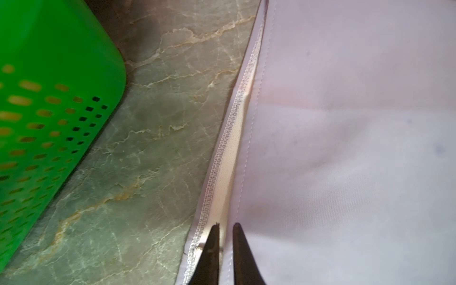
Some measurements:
What distance lies between the bright green perforated basket at (49, 98) and the tips of the gripper in millimeters?
The bright green perforated basket at (49, 98) is 112mm away.
